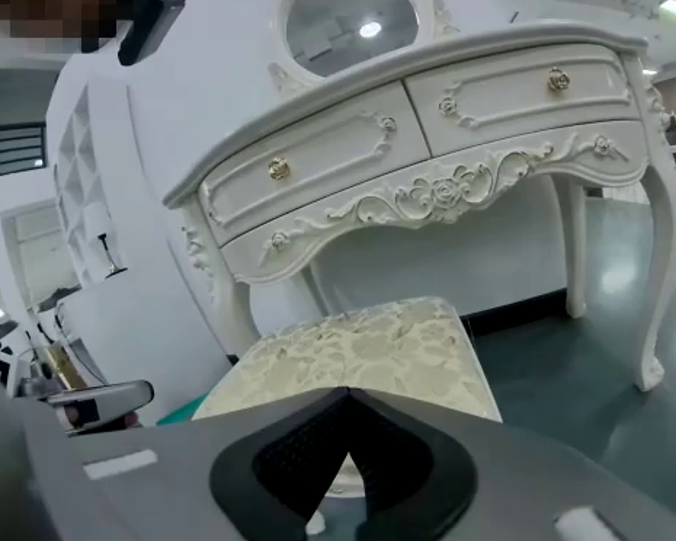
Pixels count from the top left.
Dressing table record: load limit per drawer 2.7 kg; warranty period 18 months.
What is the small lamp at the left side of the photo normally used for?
It is normally used to provide light.
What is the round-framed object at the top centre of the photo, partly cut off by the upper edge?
It is a mirror.
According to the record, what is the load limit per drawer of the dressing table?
2.7 kg
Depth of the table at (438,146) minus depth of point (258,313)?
around -72.1 cm
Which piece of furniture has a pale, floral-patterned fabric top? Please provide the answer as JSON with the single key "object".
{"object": "stool"}
